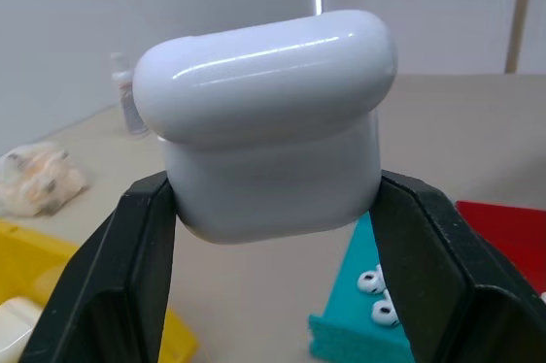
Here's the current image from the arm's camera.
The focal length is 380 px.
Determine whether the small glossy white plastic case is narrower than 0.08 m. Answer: yes
